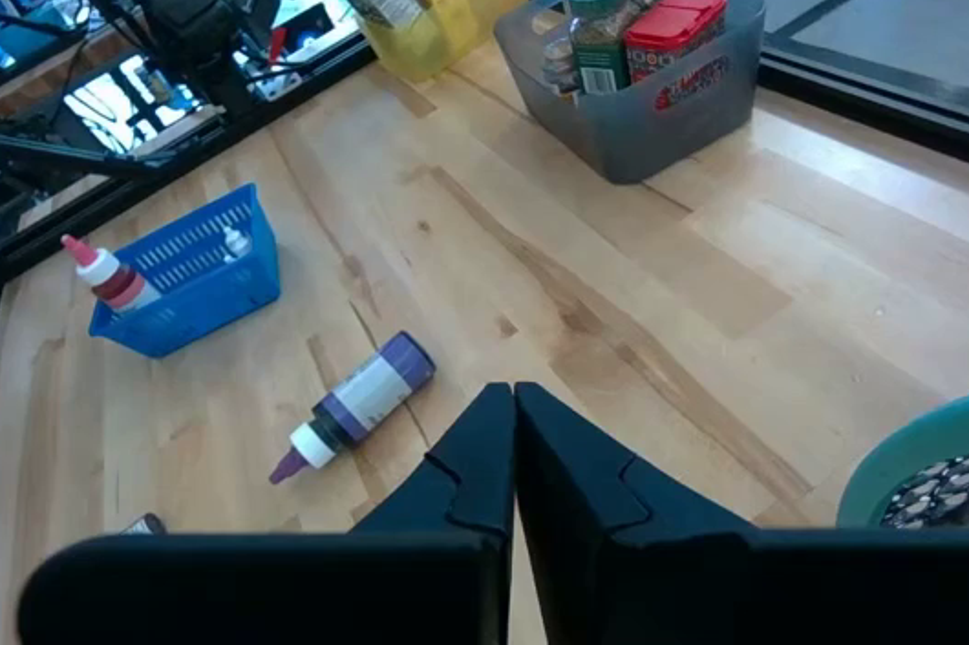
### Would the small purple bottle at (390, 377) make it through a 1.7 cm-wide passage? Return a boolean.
False

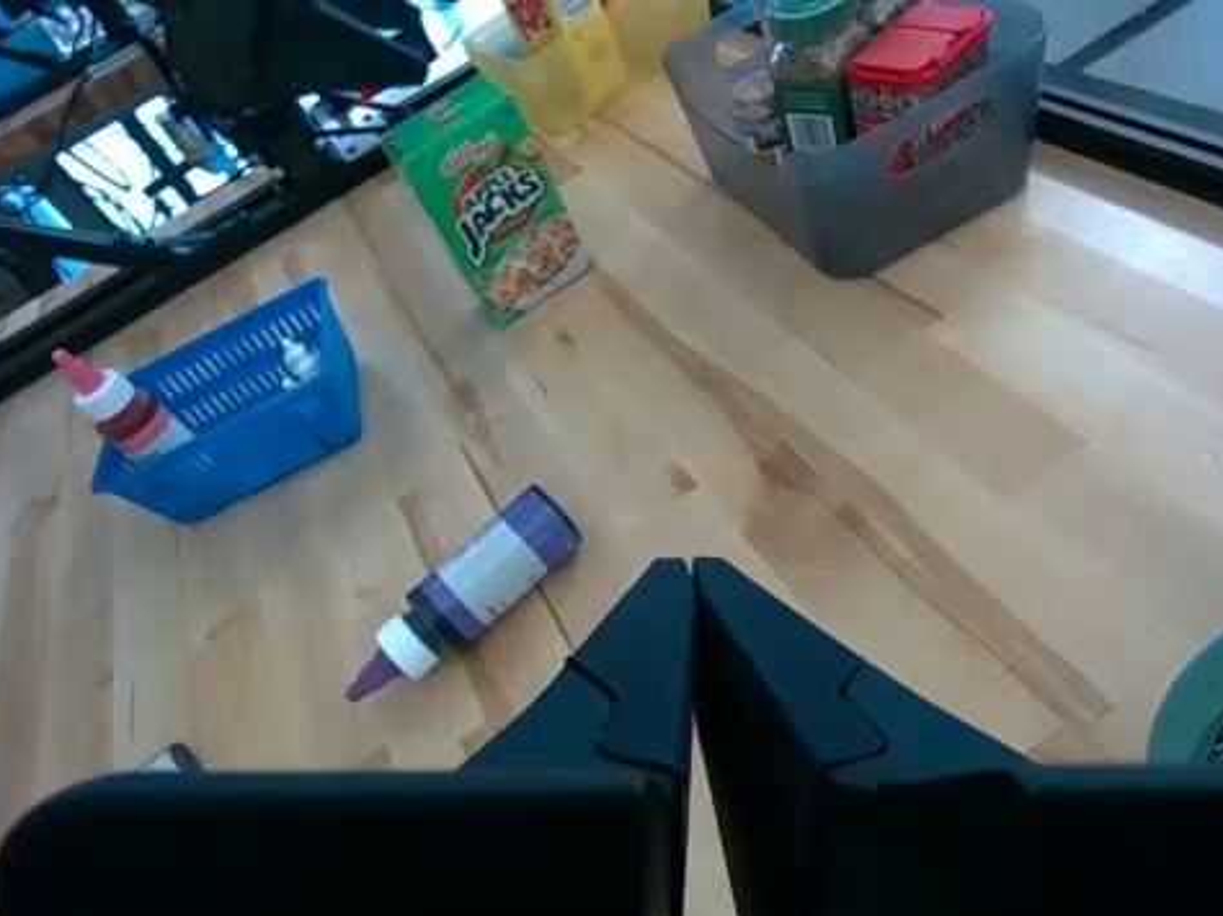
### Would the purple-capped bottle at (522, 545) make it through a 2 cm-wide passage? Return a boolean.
False

